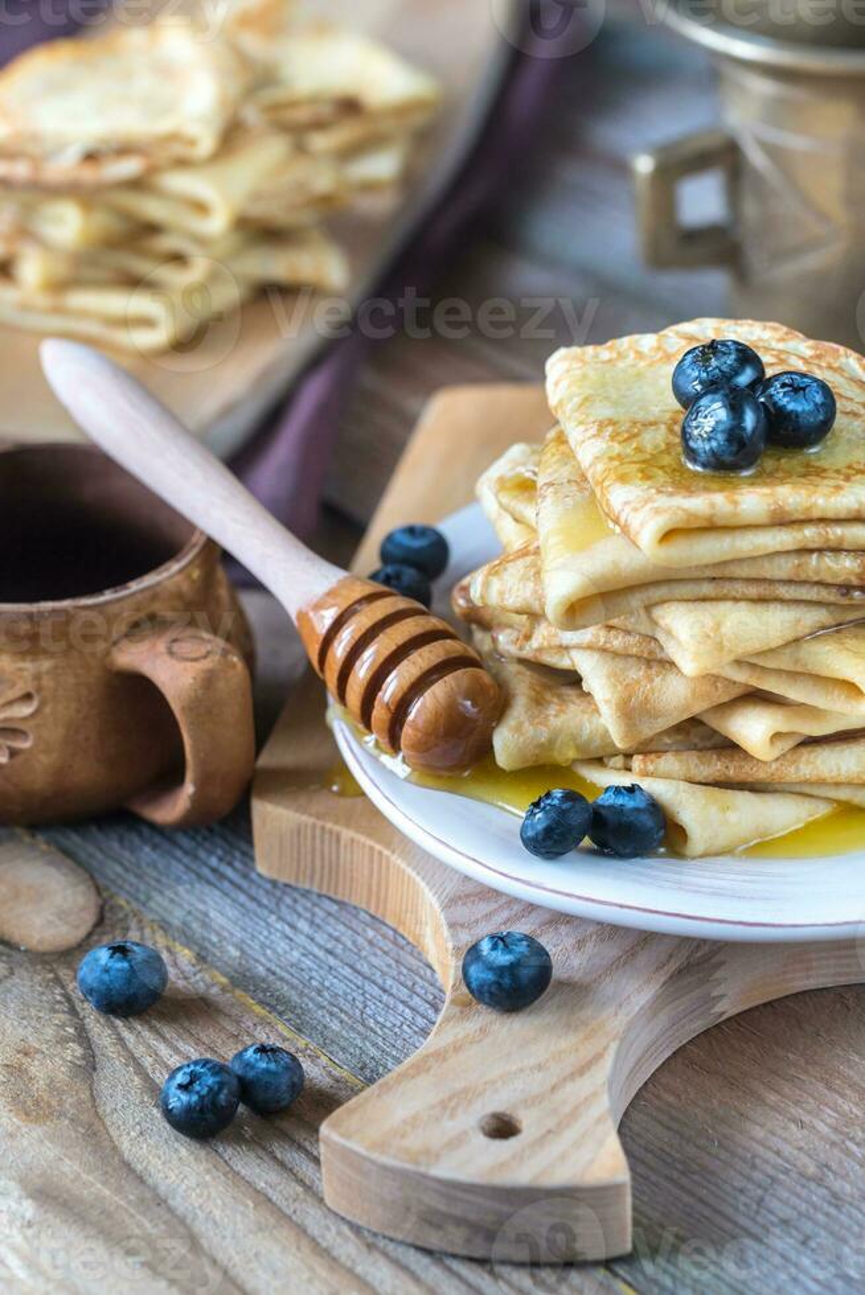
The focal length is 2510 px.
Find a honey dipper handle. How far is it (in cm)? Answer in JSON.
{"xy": [181, 471], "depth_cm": 50.5}
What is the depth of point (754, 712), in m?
0.458
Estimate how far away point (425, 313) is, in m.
0.756
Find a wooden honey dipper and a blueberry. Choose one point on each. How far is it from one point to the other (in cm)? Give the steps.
Wooden honey dipper: at (315, 592), depth ≈ 49.0 cm
Blueberry: at (716, 369), depth ≈ 45.1 cm
Difference across the image ≈ 8.4 cm
Depth difference = 49.0 - 45.1 = 3.9 cm
Straight-line distance = √(difference across the image² + depth difference²) = √(8.4² + 3.9²) = 9.3 cm
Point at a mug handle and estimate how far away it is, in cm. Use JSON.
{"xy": [199, 720], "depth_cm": 48.1}
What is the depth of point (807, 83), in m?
0.624
